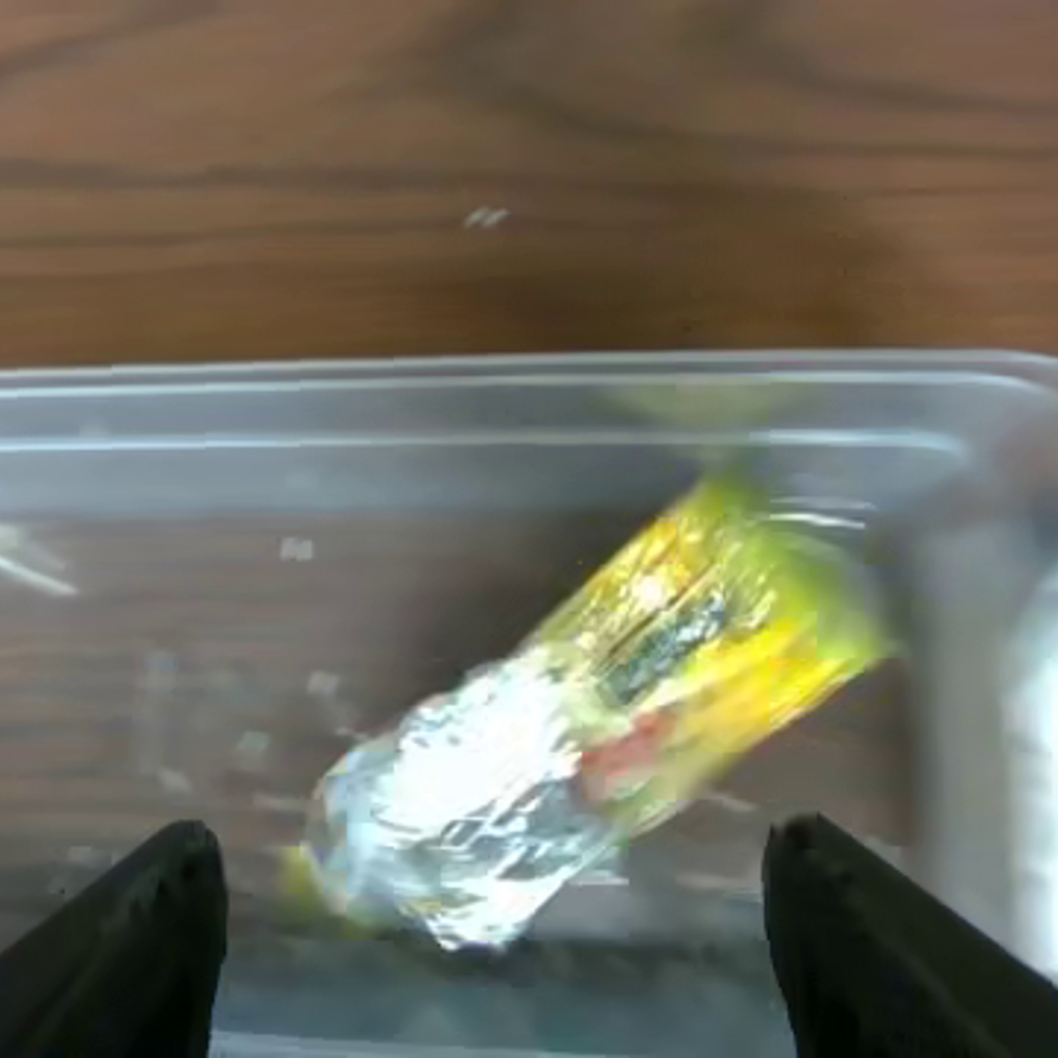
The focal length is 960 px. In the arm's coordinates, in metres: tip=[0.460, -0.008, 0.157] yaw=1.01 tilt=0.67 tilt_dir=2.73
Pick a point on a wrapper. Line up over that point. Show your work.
Wrapper: at (603, 721)
Where the gripper would land: (551, 793)
Offset right in the image: about 0.012 m
Offset up in the image: about 0.016 m
Image right, in the arm's axes = (cos(yaw), sin(yaw)) = (cos(1.01), sin(1.01)) = (0.532, 0.847)
Image up, in the arm's axes = (-sin(yaw), cos(yaw)) = (-0.847, 0.532)
Move = offset right * image right + offset up * image up = 0.012 * (0.532, 0.847) + 0.016 * (-0.847, 0.532) = (-0.007, 0.019) m
Goal = tip + move = (0.460, -0.008) + (-0.007, 0.019) = (0.453, 0.011) m
Distance to move = sqrt((-0.007)^2 + 0.019^2) = 0.02025 m
Lined up before the move (within 0.02 m)? 0.02025 >= 0.02, so no
